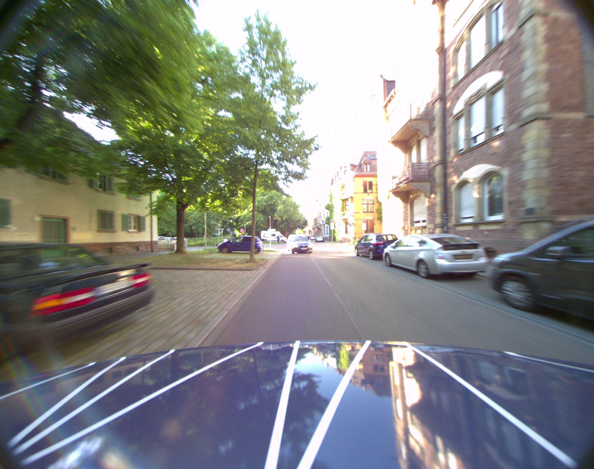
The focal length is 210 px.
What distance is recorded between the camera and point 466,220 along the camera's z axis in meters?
10.3

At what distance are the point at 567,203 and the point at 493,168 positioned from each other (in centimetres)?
245

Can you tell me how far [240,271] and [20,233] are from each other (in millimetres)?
11087

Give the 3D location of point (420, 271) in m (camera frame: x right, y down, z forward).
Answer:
(4.19, 1.19, 7.16)

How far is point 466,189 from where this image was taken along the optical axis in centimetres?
1008

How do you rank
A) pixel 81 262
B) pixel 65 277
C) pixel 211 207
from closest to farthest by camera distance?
pixel 65 277, pixel 81 262, pixel 211 207

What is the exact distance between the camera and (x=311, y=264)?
11.7 m

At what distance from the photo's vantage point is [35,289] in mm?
2552

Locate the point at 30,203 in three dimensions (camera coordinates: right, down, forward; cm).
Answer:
(-1359, -169, 1058)

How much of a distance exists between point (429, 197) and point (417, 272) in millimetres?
6753

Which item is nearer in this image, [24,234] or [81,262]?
[81,262]

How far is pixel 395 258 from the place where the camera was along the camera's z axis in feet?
29.3

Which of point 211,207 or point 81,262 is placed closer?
point 81,262

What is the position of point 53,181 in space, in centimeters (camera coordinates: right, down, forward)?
(-1376, -314, 1173)

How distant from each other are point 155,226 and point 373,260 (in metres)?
19.8

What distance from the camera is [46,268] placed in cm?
284

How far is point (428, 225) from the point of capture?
12.3 meters

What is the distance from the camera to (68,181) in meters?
12.4

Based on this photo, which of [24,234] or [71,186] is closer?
[24,234]

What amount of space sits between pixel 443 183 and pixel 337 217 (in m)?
27.4

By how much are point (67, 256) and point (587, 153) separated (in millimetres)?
14227

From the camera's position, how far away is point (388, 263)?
31.5 ft

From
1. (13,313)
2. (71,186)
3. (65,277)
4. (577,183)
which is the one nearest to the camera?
(13,313)
